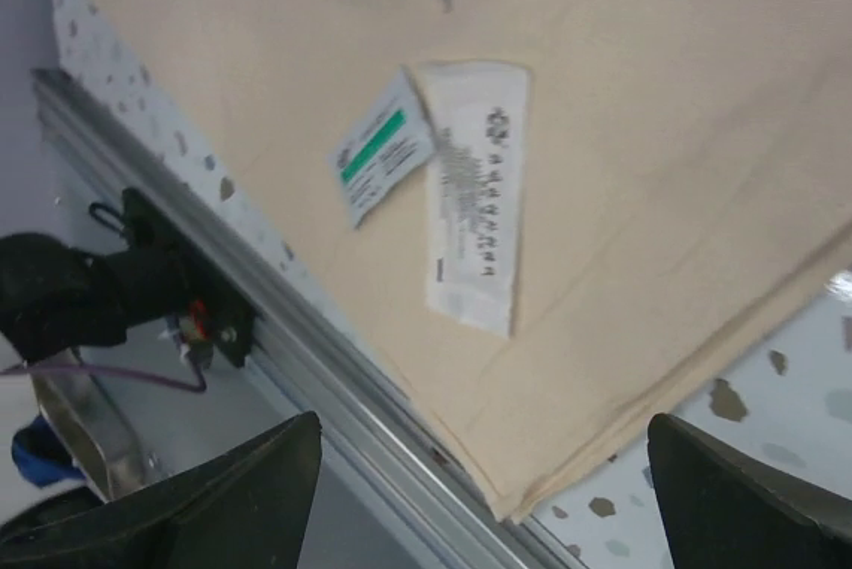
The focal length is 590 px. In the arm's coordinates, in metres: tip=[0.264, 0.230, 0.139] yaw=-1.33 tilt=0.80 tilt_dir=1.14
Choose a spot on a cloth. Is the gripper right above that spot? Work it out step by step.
Cloth: at (731, 139)
Going straight down, the gripper lands at: (678, 302)
Error right in the image ≈ 0.012 m
Error up in the image ≈ 0.063 m
Image right, in the arm's axes = (cos(yaw), sin(yaw)) = (cos(-1.33), sin(-1.33)) = (0.238, -0.971)
Image up, in the arm's axes = (-sin(yaw), cos(yaw)) = (0.971, 0.238)
Move = error right × image right + error up × image up = 0.012 × (0.238, -0.971) + 0.063 × (0.971, 0.238) = (0.064, 0.003) m
New position = tip + move = (0.264, 0.230) + (0.064, 0.003) = (0.328, 0.233) m
Distance to move = √(0.064² + 0.003²) = 0.064 m
Lined up (within 0.02 m)? 0.064 ≥ 0.02, so no
